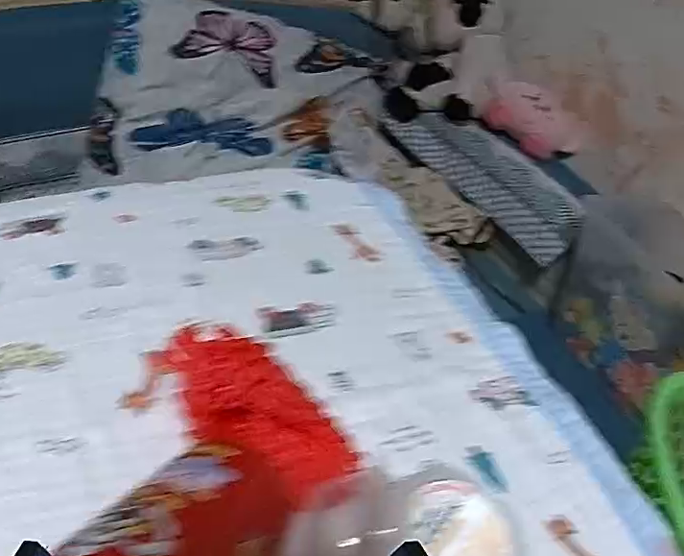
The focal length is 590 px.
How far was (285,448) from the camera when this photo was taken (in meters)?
0.267

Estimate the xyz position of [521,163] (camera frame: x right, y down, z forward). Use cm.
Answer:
(36.2, -23.6, 113.6)

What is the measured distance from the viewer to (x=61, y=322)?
1.073ft

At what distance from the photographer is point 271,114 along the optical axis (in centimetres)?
112.5

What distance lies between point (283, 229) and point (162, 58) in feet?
2.348

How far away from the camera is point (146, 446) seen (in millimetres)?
270

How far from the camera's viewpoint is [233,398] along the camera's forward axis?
25.7 cm

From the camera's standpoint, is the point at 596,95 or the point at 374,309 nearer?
the point at 374,309

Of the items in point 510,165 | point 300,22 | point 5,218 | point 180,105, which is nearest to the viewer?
point 5,218

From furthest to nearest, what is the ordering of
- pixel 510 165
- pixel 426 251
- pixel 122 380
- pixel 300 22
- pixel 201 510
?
pixel 300 22
pixel 510 165
pixel 426 251
pixel 122 380
pixel 201 510

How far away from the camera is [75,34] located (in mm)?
993

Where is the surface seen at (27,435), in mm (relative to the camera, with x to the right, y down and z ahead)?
(-155, 75, 255)

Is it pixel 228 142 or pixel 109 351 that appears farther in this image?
pixel 228 142

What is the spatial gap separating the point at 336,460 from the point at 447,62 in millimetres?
1188

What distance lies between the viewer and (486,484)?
307mm

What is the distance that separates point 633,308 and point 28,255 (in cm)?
82.4

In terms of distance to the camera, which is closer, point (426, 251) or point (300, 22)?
point (426, 251)

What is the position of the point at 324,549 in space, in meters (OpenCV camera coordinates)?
(-0.005, 0.122, 0.248)

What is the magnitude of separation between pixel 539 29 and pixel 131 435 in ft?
4.281

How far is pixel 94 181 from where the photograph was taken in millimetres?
1011

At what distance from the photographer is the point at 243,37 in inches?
42.88

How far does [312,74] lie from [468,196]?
39.6 cm

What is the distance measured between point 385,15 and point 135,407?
4.148ft
